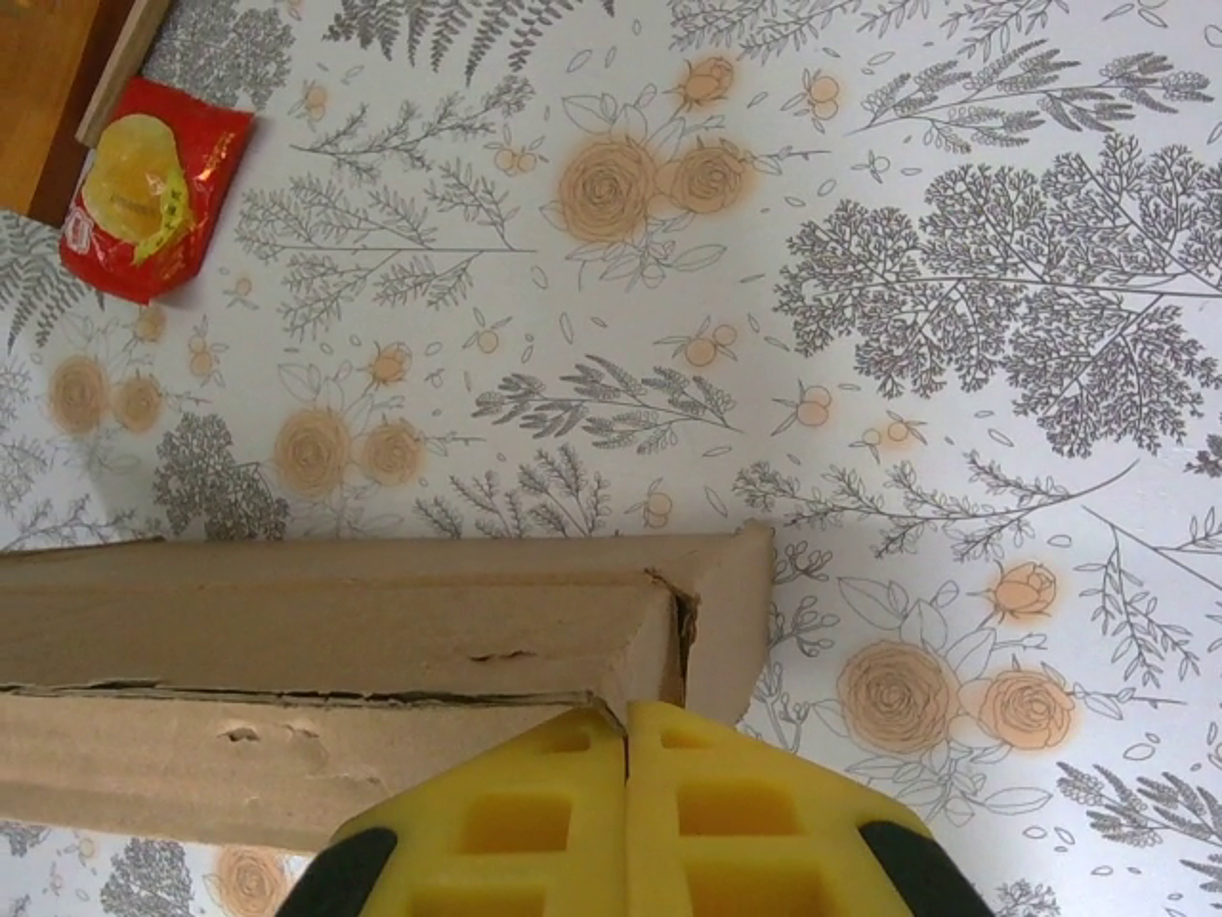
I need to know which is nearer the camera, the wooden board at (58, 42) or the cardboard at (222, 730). Of the wooden board at (58, 42) and the cardboard at (222, 730), the camera is closer to the cardboard.
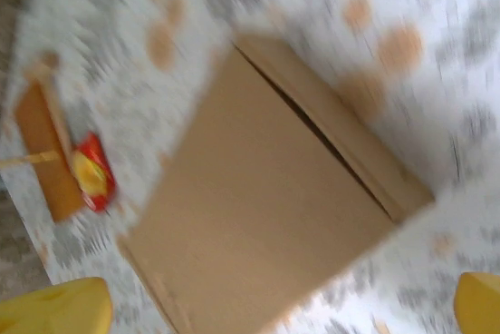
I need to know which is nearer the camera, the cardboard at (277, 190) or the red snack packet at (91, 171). Of the cardboard at (277, 190) and the red snack packet at (91, 171), the camera is closer to the cardboard.
